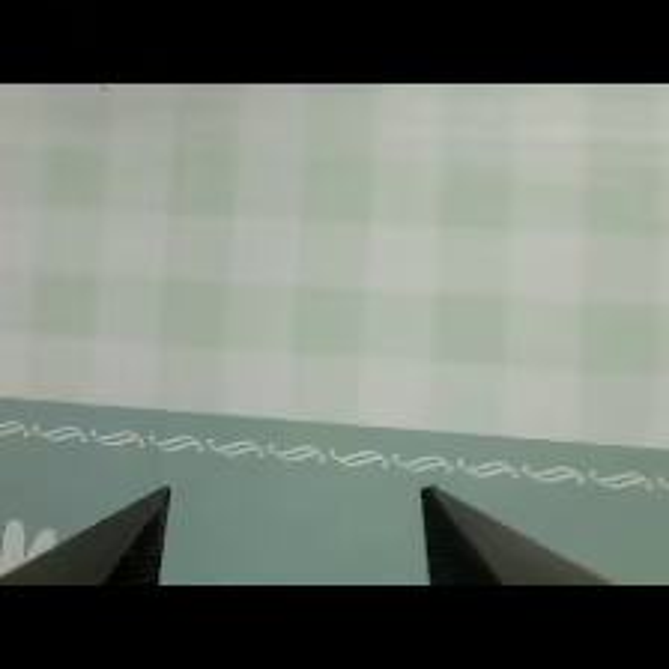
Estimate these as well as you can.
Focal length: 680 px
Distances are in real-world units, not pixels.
point-to-point distance the point at [368, 404]–the point at [497, 330]	8.2 cm
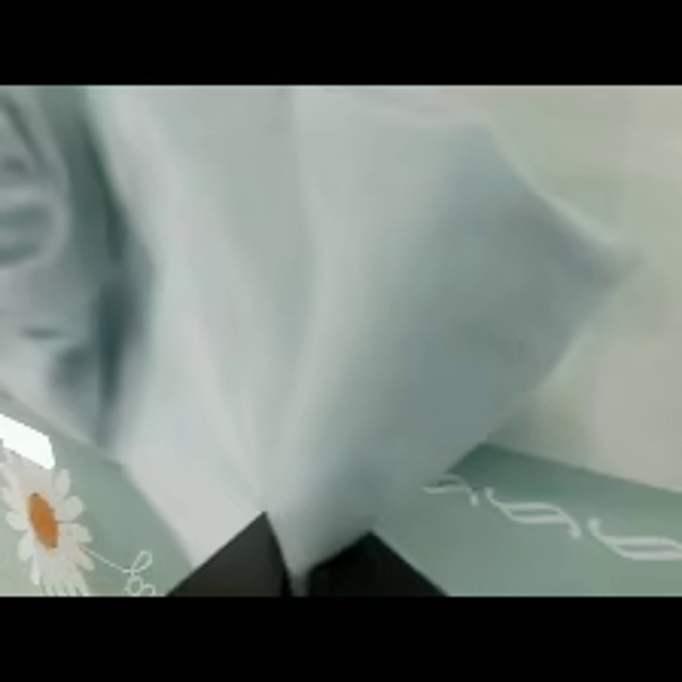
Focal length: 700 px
point-to-point distance the point at [546, 366]–the point at [625, 330]	2.7 cm
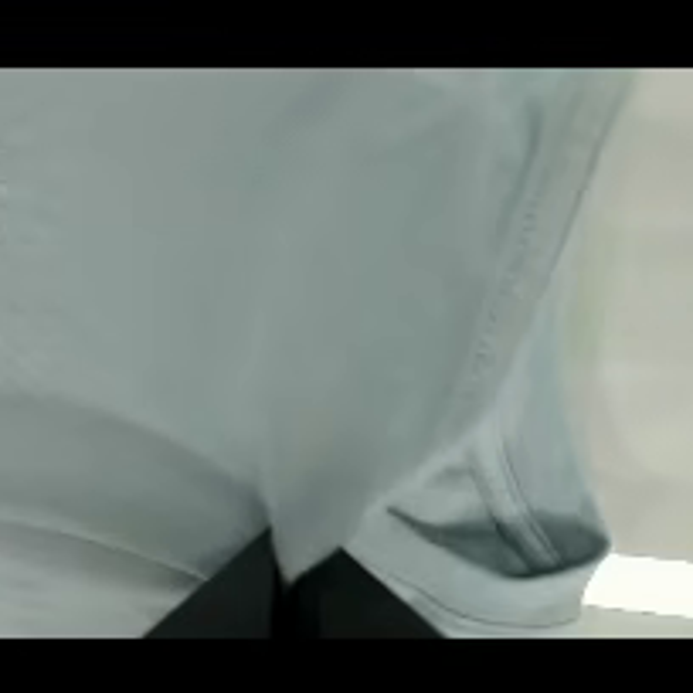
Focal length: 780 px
point-to-point distance the point at [487, 185]–the point at [171, 127]	8.8 cm
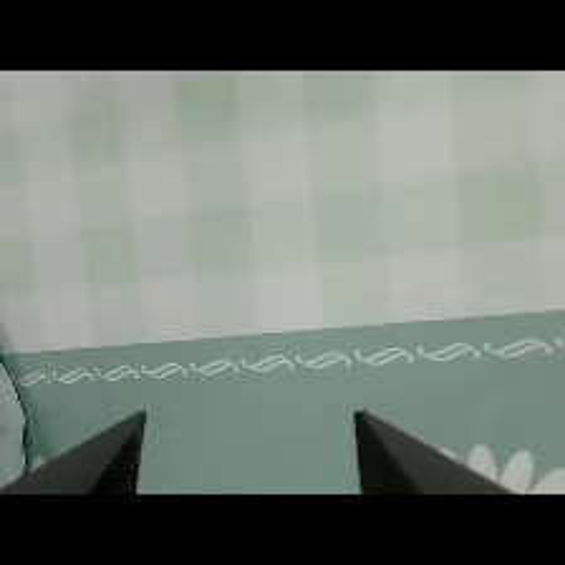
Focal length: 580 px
point-to-point distance the point at [356, 359]–the point at [44, 268]	22.3 cm
